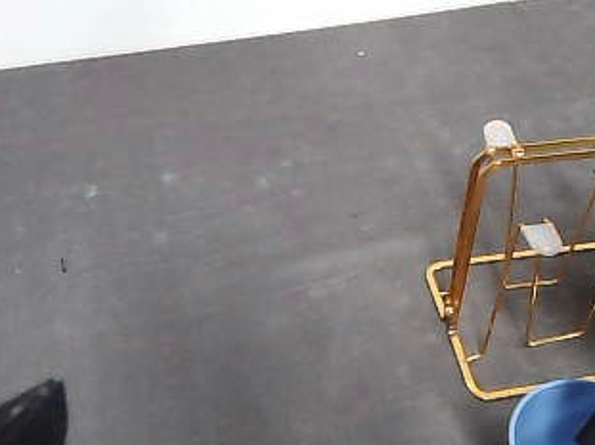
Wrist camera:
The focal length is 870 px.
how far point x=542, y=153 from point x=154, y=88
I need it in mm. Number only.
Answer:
442
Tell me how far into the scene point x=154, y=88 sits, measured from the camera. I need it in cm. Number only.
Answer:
84.5
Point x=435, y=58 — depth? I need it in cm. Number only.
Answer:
87.5
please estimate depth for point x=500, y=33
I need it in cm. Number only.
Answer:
90.3
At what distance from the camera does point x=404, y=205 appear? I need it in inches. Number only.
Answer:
28.7
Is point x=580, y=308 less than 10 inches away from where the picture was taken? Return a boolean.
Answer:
false
